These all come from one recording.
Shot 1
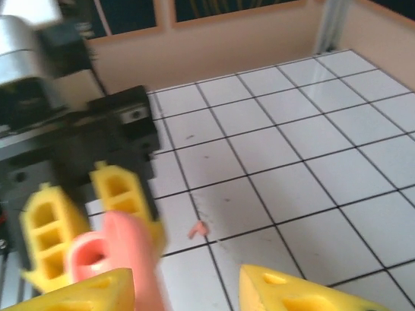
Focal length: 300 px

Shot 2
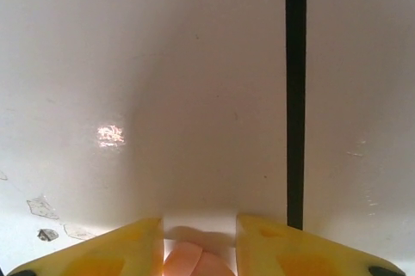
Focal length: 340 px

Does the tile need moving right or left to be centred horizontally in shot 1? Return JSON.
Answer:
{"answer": "left"}
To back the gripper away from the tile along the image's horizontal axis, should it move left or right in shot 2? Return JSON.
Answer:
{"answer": "right"}
